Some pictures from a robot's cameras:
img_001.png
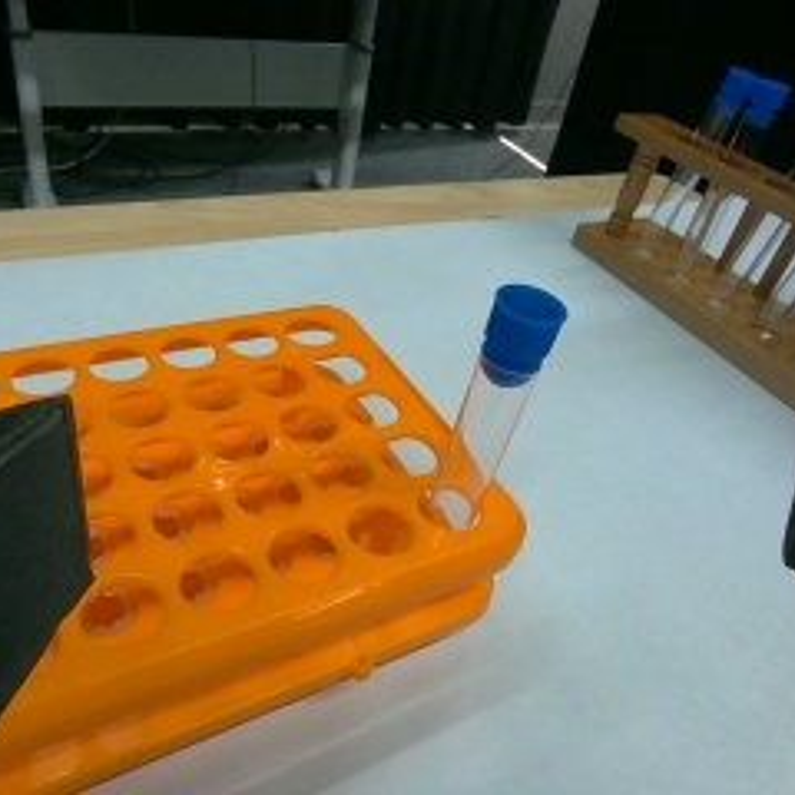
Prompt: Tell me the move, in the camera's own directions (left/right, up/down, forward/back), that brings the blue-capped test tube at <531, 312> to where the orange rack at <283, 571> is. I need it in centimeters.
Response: 5.7 centimetres to the left, 6.2 centimetres down, 2.3 centimetres forward

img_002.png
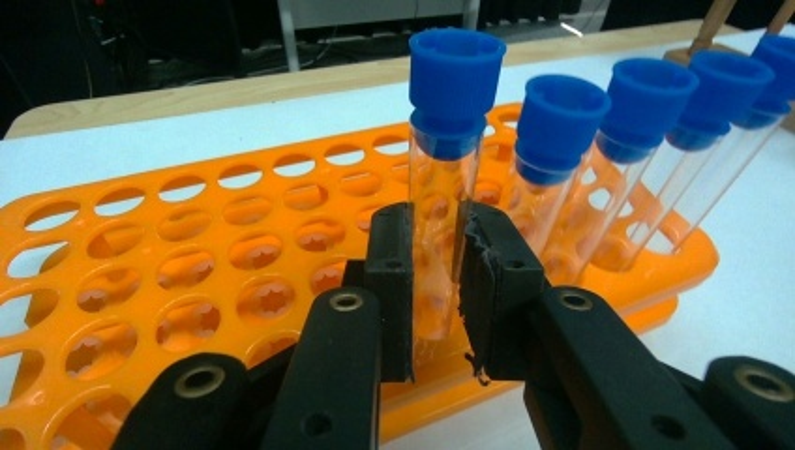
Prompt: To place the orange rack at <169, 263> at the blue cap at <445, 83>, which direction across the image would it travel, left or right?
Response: Right

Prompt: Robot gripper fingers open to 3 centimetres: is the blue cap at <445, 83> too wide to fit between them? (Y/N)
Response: N

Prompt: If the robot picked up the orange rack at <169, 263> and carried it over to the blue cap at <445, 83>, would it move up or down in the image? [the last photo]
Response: Up

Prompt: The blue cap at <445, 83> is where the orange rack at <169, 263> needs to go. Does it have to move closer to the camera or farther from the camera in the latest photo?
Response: Closer

